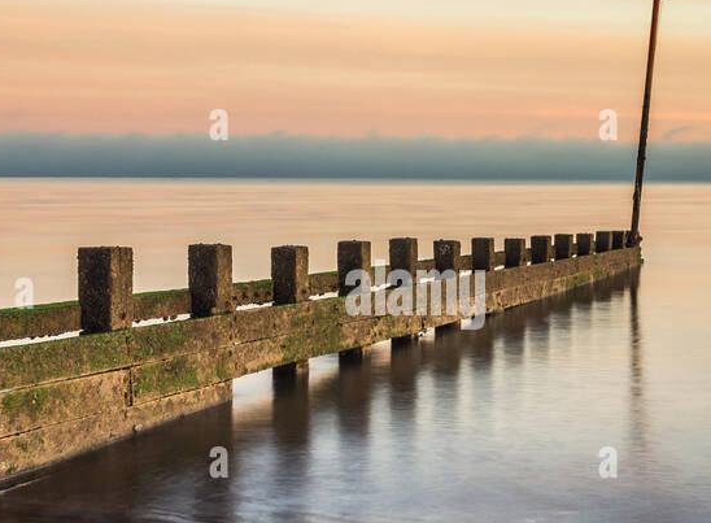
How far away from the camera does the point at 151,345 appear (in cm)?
1180

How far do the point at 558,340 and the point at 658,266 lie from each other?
75.0 ft

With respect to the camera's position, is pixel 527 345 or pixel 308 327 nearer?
pixel 308 327

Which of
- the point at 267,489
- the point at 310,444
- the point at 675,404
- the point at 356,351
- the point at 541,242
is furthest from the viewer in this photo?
the point at 541,242

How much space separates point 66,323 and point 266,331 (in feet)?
9.67

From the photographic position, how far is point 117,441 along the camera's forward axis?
442 inches

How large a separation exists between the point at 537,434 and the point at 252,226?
59.3 m

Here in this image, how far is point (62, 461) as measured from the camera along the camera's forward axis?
10.3 meters

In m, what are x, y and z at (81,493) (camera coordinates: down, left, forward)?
(1.63, 1.92, 9.50)

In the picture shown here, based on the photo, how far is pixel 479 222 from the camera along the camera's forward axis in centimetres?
7673

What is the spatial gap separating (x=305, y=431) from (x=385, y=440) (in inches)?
32.1

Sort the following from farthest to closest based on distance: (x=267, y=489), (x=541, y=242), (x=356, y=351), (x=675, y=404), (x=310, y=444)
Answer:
1. (x=541, y=242)
2. (x=356, y=351)
3. (x=675, y=404)
4. (x=310, y=444)
5. (x=267, y=489)

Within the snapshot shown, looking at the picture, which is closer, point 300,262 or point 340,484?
point 340,484

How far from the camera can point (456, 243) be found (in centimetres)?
2179

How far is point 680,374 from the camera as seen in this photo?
55.9ft

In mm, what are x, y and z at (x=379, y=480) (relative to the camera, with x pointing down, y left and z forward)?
(1659, -181, 10201)

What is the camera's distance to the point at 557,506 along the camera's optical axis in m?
9.38

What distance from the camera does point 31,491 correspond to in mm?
9512

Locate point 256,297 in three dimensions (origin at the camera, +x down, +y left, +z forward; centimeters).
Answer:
(40, 106, 1465)

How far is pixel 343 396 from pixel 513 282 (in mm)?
10588

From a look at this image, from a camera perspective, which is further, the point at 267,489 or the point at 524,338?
the point at 524,338

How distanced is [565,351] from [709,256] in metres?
30.3

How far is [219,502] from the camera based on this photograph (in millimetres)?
9379
